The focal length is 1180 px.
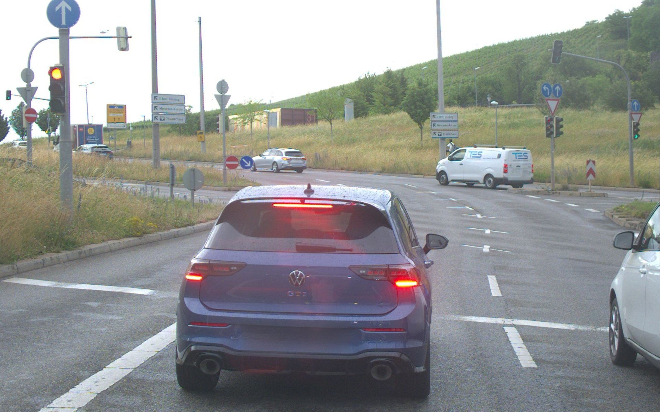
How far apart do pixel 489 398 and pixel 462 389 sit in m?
0.43

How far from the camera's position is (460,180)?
55.4 metres

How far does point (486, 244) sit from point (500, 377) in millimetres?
15363

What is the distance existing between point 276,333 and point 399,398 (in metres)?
1.11

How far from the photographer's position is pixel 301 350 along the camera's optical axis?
750 centimetres

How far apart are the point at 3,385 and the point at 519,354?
444 cm

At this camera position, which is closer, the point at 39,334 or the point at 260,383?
the point at 260,383

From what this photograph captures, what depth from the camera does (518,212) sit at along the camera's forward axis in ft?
115

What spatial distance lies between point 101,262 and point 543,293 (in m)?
6.88

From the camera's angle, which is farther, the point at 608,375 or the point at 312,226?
the point at 608,375

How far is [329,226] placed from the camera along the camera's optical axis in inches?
298

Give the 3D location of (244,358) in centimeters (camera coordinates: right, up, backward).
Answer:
(-53, -99, -752)

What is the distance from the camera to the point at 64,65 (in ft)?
67.4

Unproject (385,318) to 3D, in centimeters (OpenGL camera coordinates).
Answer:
(36, -73, -745)

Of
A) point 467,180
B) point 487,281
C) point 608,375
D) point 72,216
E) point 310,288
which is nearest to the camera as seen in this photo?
point 310,288

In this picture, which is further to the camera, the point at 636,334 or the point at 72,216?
the point at 72,216

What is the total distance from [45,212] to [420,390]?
1177cm

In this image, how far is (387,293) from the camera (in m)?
7.53

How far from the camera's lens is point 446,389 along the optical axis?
8.68 meters

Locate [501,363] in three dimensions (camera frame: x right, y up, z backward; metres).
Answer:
(1.47, -1.36, -9.98)

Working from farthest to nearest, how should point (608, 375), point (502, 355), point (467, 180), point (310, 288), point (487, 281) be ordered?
1. point (467, 180)
2. point (487, 281)
3. point (502, 355)
4. point (608, 375)
5. point (310, 288)

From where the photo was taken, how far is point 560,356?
10247mm

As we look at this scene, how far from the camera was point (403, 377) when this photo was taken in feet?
24.7
